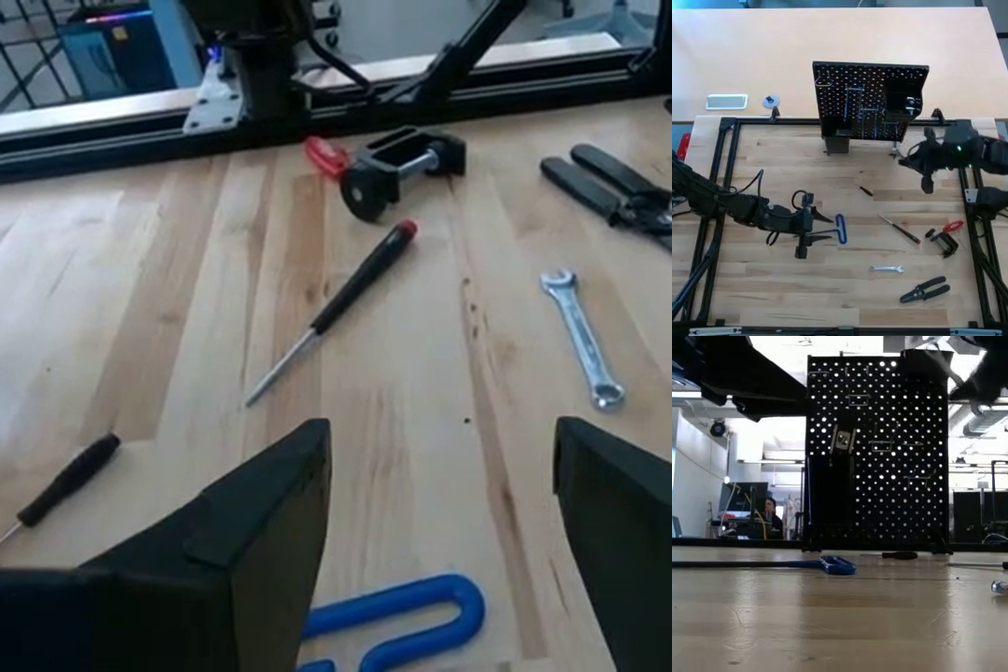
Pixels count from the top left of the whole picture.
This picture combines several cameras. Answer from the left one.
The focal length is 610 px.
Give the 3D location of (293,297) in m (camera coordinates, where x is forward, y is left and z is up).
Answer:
(0.391, 0.026, 0.024)

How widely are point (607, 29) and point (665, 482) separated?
296.8 centimetres

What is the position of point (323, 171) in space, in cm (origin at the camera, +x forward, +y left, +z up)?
(50.4, 0.9, 13.6)

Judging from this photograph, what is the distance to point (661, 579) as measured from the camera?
68mm

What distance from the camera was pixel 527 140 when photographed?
49.4 cm

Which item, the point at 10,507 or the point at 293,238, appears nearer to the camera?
the point at 10,507

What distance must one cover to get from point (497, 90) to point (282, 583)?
1.791 feet

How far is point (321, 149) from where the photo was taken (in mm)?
509

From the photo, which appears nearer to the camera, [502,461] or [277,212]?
[502,461]

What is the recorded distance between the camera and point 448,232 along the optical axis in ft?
1.36

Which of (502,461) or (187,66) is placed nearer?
(502,461)

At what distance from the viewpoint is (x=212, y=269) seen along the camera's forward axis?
0.43 meters

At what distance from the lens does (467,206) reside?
43.5 cm

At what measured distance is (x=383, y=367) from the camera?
33.3cm

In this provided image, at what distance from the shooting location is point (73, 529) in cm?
29.2

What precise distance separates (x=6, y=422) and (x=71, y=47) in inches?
87.89

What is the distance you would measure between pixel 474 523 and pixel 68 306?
1.019ft
